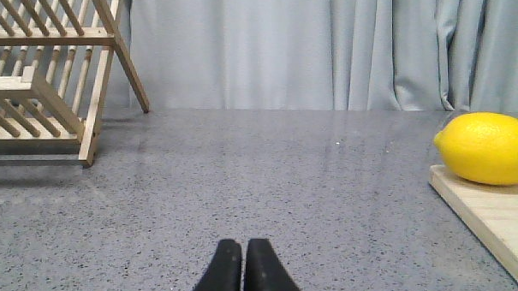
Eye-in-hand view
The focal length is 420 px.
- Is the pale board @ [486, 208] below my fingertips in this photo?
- no
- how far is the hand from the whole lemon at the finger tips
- 31.6 centimetres
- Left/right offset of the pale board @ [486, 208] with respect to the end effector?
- right 19.4 centimetres
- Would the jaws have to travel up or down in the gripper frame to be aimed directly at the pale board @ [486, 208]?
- down
